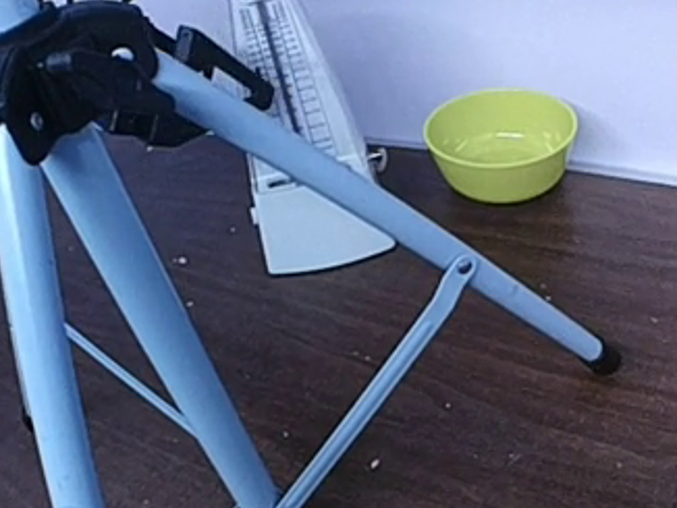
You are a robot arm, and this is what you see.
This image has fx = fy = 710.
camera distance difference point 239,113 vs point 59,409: 5 cm.
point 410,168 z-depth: 57 cm.
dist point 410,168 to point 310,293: 15 cm.
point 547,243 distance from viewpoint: 47 cm.
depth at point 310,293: 48 cm.
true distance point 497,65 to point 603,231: 16 cm.
